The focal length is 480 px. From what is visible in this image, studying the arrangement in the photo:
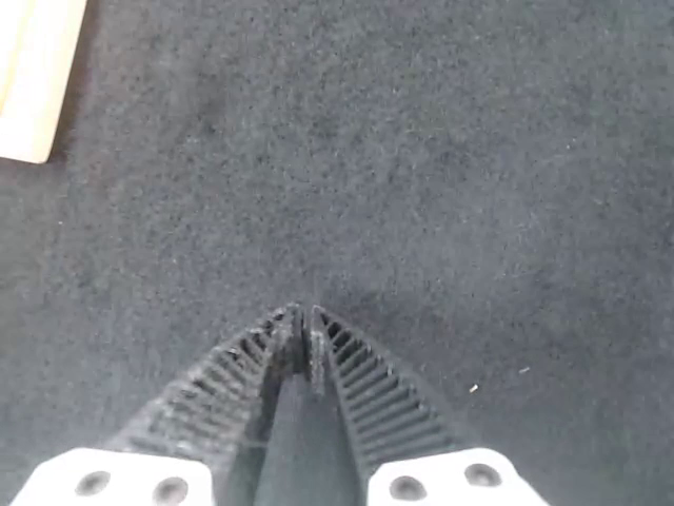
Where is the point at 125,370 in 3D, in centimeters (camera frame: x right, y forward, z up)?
(-5.8, 13.6, -3.5)

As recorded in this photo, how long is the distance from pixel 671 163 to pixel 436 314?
82 millimetres

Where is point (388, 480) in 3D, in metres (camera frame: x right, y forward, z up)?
(0.009, 0.072, -0.035)

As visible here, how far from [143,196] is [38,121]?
0.035 m

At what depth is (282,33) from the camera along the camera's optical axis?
0.143 meters

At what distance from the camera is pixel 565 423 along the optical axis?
0.135 meters

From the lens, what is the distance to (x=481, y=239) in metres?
0.139

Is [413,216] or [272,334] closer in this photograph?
[272,334]

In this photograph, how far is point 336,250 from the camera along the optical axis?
0.139 m

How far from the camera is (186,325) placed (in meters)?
0.137

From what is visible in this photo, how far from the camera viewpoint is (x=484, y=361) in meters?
0.136

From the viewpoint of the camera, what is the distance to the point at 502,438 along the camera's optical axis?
0.442ft

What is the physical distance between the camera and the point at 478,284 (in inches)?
5.43

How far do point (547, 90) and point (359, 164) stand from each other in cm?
6.0

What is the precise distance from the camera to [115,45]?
0.143 m

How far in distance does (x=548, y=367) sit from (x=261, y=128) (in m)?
0.107

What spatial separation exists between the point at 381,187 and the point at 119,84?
0.272 ft

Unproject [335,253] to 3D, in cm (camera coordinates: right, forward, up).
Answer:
(0.1, 13.9, -0.2)

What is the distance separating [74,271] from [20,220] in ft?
0.071

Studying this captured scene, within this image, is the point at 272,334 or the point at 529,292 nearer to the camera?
the point at 272,334
